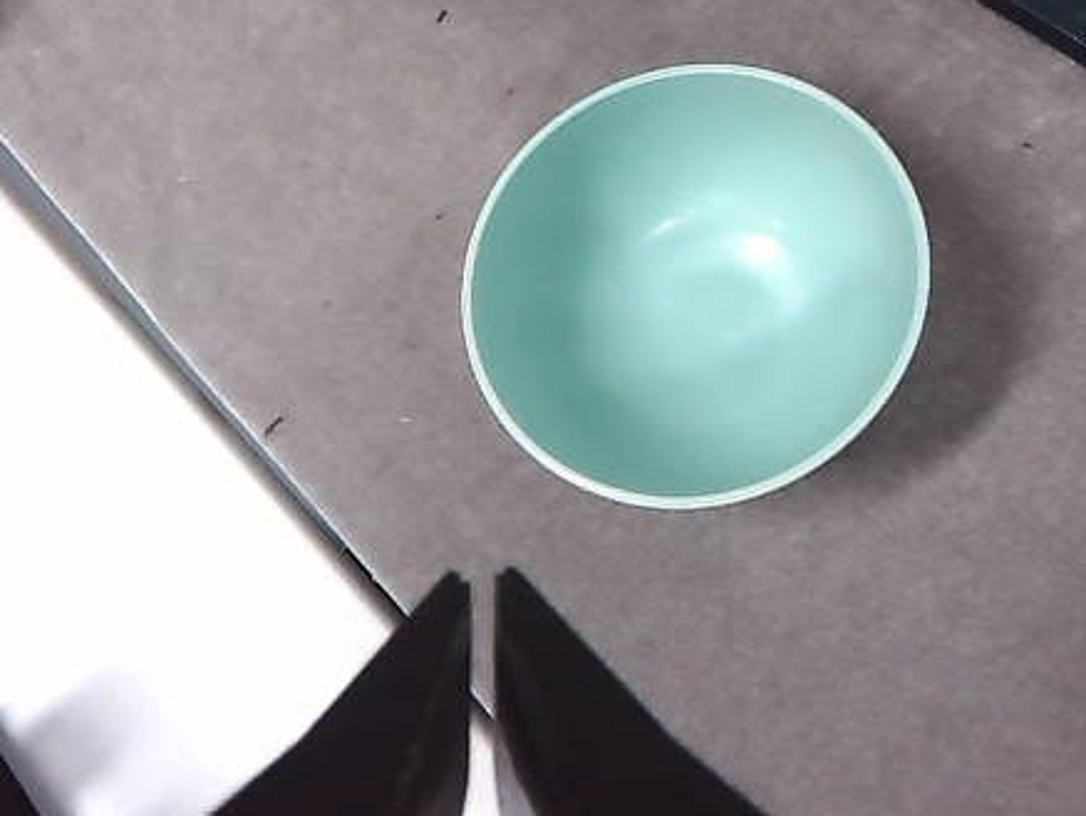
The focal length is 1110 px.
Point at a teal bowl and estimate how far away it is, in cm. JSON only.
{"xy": [695, 281], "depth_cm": 33.5}
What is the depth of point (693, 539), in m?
0.32
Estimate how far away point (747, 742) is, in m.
0.30
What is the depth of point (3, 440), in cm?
41.5
